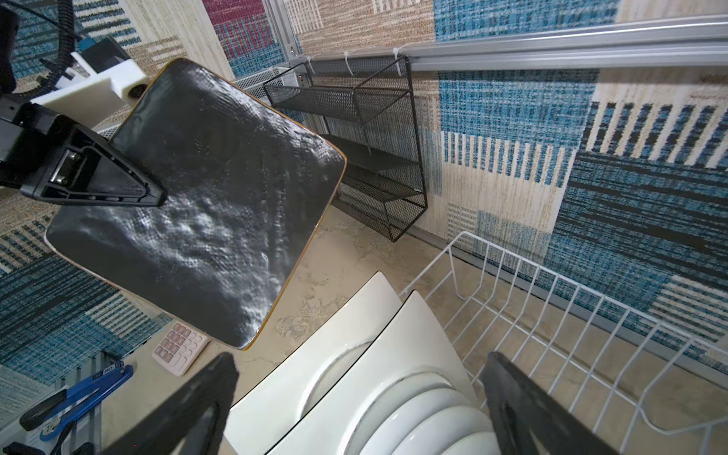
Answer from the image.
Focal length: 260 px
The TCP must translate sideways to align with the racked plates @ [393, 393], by 3.3 cm to the right.
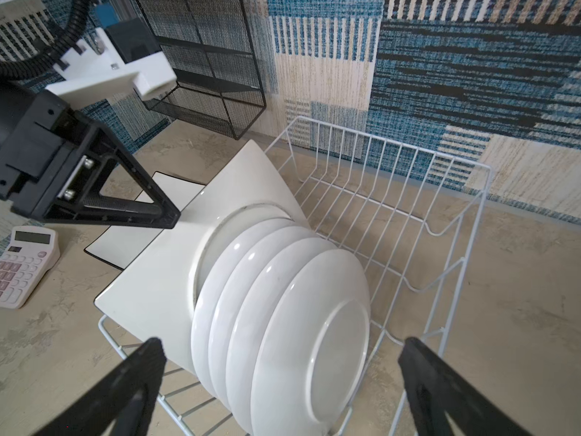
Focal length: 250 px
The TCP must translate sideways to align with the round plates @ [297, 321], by 1.4 cm to the right.
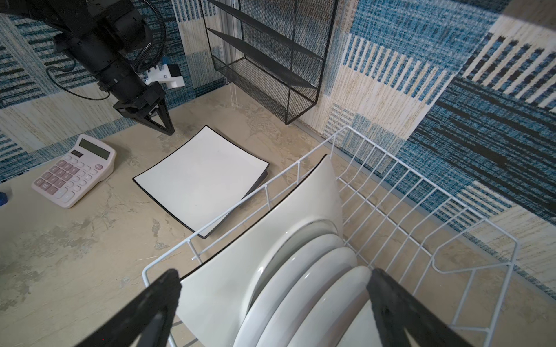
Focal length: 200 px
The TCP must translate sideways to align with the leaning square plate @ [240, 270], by 2.9 cm to the left.
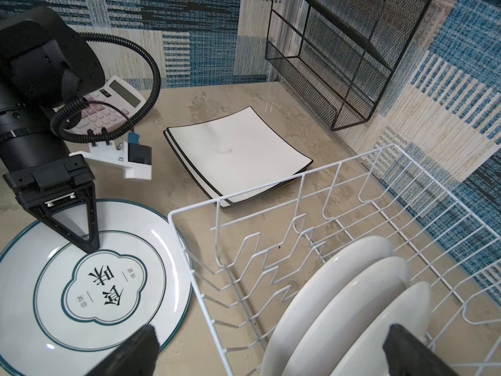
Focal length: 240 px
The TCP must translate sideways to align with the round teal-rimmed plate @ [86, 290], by 23.3 cm to the left.
